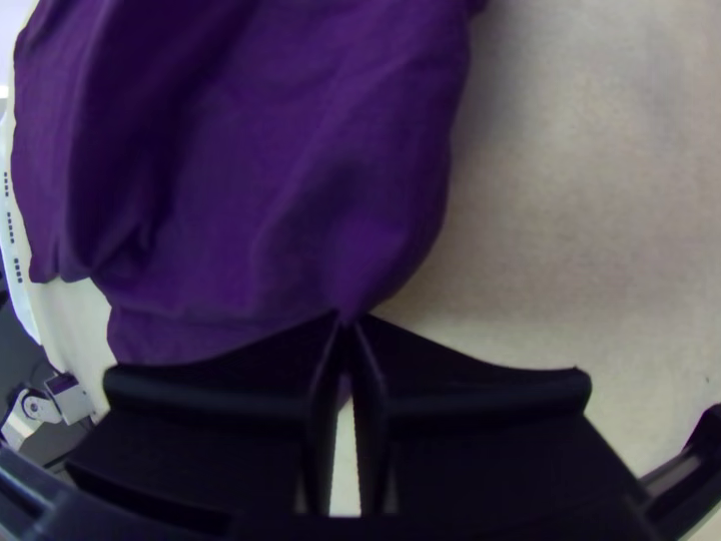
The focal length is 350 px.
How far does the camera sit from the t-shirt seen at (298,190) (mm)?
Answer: 107
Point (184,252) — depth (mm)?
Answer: 150
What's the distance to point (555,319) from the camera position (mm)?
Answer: 99
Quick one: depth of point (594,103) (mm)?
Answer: 74
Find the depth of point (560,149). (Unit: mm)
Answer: 83
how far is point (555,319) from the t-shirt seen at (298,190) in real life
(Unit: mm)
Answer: 94
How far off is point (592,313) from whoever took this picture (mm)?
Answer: 93
